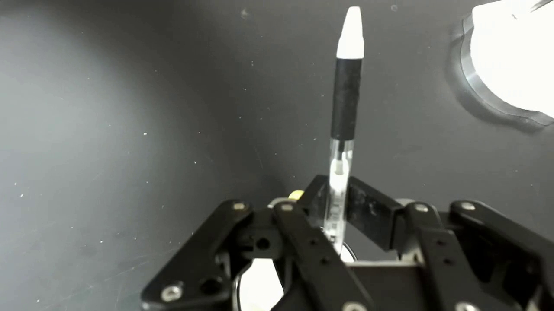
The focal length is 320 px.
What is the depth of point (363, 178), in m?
0.359
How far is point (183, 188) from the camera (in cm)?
32.1
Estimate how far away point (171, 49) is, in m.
0.362
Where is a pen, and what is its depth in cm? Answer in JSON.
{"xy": [351, 49], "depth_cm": 13.2}
